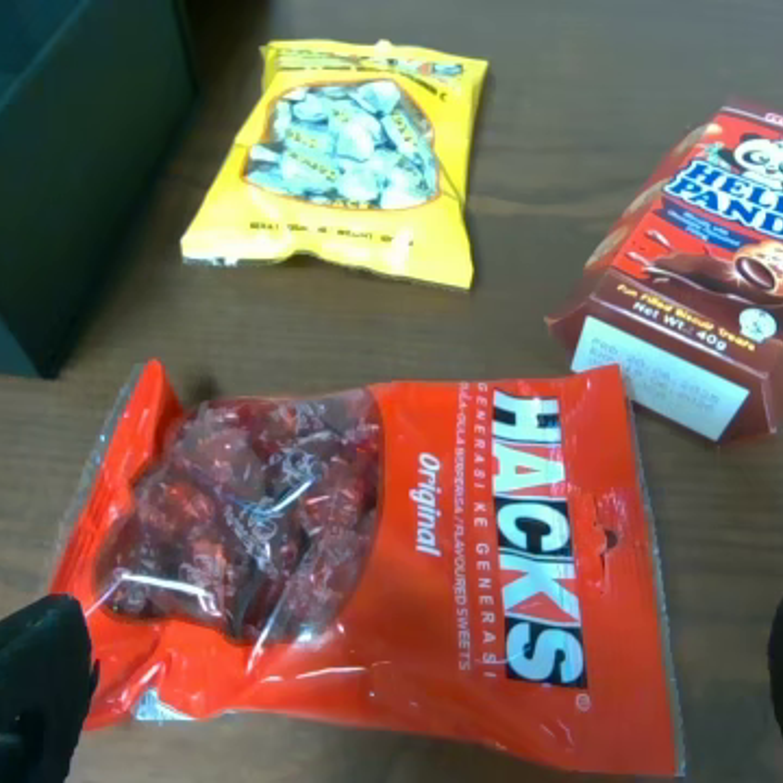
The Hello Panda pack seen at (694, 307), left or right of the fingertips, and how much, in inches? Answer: right 3
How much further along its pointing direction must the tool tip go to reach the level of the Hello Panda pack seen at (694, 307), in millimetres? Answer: 140
